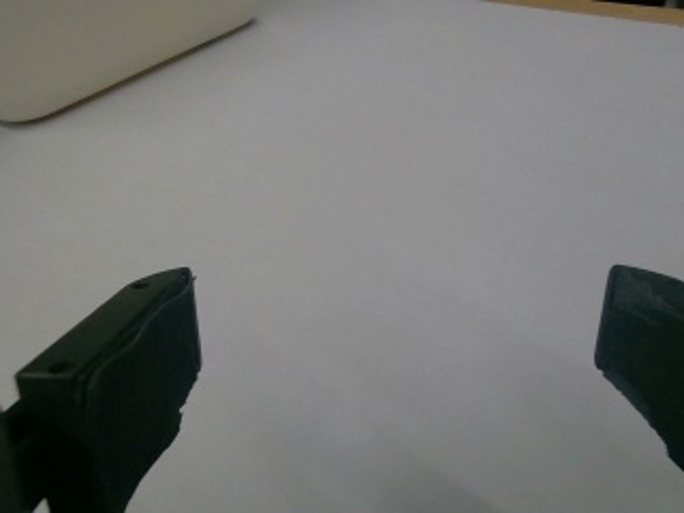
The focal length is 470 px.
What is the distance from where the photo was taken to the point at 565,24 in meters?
0.354

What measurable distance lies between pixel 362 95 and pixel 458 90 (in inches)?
2.42

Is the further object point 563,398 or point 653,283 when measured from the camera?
point 563,398

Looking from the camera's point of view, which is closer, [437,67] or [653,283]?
[653,283]

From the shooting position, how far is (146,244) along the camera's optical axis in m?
0.218

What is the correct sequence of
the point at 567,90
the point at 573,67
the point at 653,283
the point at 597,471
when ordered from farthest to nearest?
the point at 573,67, the point at 567,90, the point at 597,471, the point at 653,283

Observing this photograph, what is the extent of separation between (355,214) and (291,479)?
119mm

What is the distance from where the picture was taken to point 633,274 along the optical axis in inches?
3.32

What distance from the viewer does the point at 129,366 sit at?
0.069 m

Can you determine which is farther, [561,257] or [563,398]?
[561,257]

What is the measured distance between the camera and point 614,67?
0.971 feet

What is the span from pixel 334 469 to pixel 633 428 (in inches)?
3.52

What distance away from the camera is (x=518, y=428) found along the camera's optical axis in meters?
0.137

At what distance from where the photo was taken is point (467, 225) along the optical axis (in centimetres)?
20.3

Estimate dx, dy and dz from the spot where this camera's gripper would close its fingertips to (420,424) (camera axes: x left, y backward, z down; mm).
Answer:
(-11, -30, 43)

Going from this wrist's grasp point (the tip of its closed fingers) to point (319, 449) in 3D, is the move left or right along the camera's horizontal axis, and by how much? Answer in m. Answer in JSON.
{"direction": "left", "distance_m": 0.020}

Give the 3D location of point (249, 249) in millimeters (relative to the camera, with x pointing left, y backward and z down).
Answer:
(41, -208, -3)

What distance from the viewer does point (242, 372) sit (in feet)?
0.535

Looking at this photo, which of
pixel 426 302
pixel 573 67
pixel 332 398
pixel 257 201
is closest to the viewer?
pixel 332 398

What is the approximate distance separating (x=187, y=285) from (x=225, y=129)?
21.9 cm

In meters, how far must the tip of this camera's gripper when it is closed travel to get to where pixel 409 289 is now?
0.071

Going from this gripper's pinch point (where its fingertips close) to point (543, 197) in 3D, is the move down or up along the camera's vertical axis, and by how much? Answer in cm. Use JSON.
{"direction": "up", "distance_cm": 3.6}

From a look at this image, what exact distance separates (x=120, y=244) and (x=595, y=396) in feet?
0.674

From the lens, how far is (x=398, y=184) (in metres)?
0.229

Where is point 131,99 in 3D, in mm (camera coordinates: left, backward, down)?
(150, -334, -112)

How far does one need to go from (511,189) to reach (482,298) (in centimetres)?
7.1

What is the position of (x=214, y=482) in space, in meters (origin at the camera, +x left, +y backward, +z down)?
(0.037, -0.137, 0.067)
